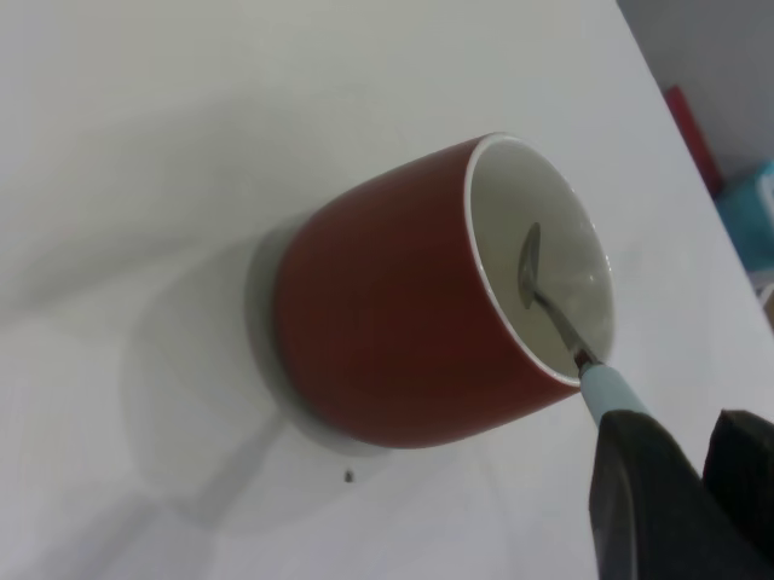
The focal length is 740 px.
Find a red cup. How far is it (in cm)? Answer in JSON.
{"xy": [409, 343], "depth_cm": 21.5}
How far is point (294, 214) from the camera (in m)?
0.283
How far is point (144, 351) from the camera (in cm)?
22.0
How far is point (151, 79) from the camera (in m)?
0.255
